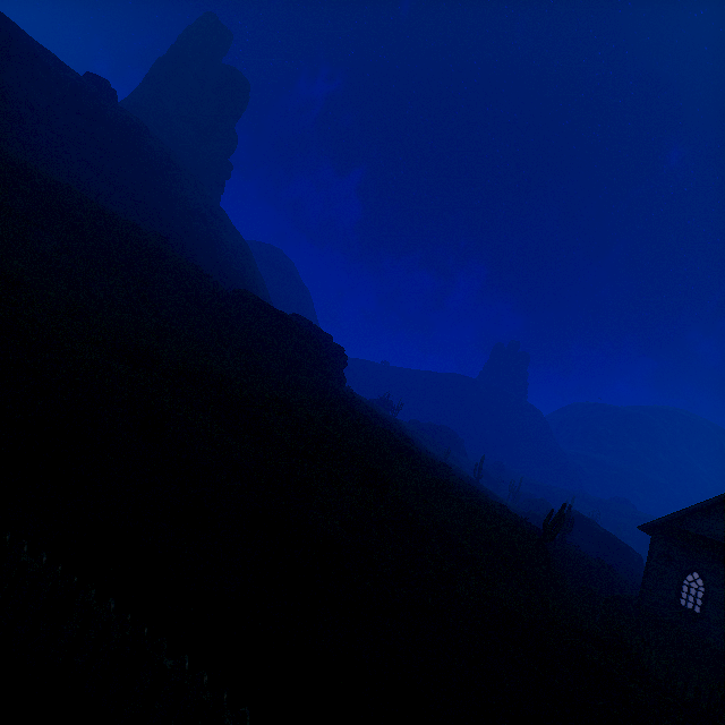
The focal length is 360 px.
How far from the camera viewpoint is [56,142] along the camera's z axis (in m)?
34.6

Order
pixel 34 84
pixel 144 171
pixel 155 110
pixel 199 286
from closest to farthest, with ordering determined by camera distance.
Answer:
pixel 199 286 < pixel 34 84 < pixel 144 171 < pixel 155 110

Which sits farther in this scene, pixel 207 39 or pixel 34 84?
pixel 207 39

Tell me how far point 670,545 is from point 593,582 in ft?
31.0

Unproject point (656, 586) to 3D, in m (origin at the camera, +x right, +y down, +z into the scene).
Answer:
(15.99, 12.17, 19.72)

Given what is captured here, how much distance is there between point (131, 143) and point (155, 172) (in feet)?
12.0

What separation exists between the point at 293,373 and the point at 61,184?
21.0 metres

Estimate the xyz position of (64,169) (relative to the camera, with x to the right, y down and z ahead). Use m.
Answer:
(-27.10, -17.53, 32.91)

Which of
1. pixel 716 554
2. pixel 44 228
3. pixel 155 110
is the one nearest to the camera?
pixel 716 554

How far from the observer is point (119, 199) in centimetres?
3769

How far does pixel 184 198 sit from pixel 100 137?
34.7ft

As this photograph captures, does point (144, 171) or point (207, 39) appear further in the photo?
point (207, 39)

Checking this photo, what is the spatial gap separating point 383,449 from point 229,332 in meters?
14.3

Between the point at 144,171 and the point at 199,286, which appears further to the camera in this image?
the point at 144,171

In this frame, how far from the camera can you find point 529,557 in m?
17.5

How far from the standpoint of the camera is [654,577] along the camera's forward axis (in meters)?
19.9

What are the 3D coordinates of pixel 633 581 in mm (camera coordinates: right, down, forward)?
(25073, 20257, 33500)

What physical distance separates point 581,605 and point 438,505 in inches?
361

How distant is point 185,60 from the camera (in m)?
60.6

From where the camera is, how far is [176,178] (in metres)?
49.3

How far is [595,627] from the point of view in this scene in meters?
15.2

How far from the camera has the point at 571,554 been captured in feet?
94.0

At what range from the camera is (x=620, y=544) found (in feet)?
142
